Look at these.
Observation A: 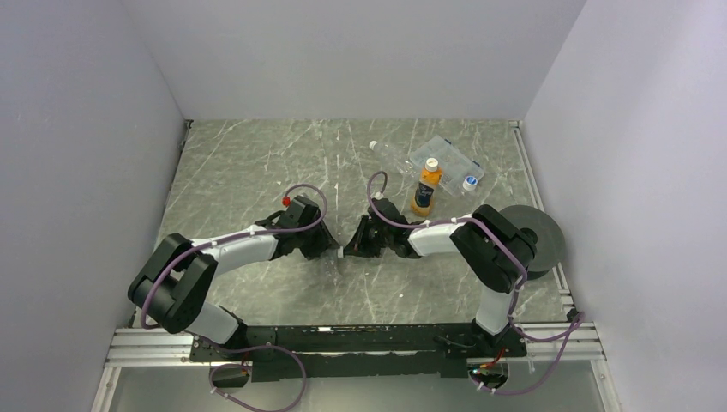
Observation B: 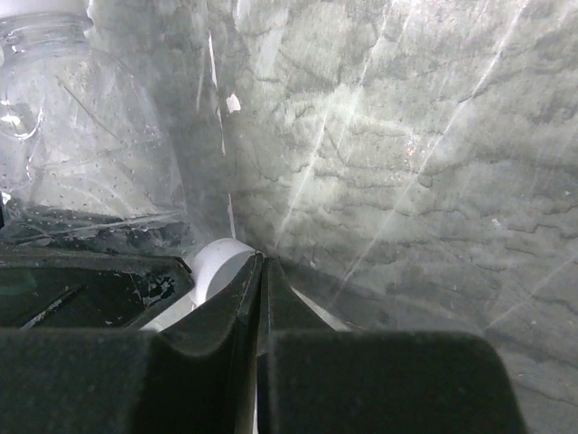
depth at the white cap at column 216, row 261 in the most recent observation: 14.2 cm
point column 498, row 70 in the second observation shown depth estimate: 7.3 cm
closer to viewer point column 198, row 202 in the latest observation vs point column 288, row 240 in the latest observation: point column 288, row 240 in the latest observation
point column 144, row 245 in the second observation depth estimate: 13.6 cm
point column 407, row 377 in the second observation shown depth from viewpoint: 3.1 cm
